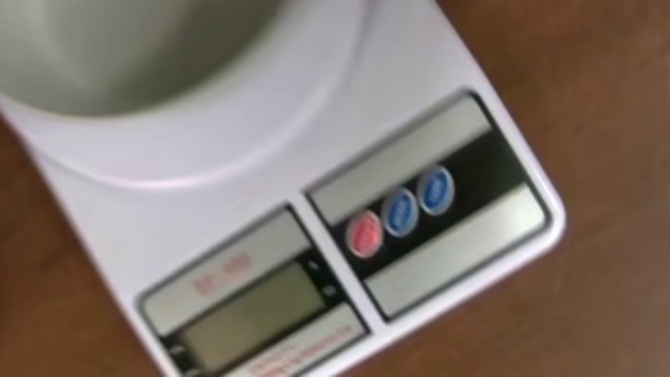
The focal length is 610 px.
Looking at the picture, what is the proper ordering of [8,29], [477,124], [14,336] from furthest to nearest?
[14,336] > [477,124] > [8,29]

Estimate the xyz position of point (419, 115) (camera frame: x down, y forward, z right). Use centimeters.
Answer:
(-2.5, 21.6, 2.8)

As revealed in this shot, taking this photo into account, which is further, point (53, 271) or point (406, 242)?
point (53, 271)

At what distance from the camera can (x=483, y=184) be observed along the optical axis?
0.216 m

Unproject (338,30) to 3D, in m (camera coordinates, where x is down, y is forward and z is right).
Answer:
(-0.051, 0.206, 0.001)

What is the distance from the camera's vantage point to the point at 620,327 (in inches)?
8.93

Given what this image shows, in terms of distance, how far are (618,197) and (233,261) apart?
0.463ft

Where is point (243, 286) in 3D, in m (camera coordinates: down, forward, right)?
(0.035, 0.216, -0.033)

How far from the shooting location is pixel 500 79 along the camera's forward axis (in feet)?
0.778

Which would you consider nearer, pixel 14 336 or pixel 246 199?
pixel 246 199

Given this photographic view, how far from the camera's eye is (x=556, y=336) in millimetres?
228

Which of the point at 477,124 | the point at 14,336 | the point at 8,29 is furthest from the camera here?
the point at 14,336

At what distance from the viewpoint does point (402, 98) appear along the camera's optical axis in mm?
216

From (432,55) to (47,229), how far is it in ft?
0.546

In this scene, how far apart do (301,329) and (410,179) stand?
0.215 ft

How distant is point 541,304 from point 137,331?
14.9cm

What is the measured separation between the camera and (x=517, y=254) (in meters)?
0.216

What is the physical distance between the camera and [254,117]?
0.203 metres

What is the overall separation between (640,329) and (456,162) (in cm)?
9.1

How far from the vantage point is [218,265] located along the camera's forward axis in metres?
0.215

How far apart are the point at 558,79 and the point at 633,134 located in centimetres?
3.3

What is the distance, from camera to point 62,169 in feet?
0.719

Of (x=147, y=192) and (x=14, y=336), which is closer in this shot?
(x=147, y=192)
